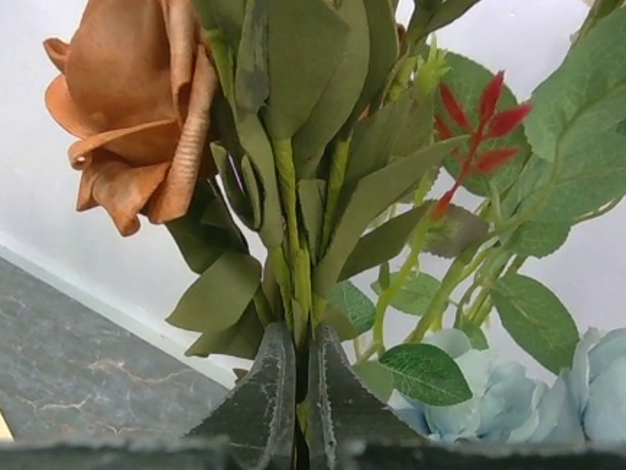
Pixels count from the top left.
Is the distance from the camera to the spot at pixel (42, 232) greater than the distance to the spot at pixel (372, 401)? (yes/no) yes
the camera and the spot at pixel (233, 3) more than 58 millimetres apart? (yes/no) yes
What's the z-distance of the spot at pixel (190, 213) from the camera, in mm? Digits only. 123
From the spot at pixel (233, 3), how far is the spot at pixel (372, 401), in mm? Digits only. 73
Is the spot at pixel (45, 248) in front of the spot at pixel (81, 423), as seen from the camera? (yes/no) no
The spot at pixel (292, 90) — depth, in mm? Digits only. 105
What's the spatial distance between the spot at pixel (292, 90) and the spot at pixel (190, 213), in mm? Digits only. 36
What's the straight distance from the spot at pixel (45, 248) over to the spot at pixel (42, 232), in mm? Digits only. 20
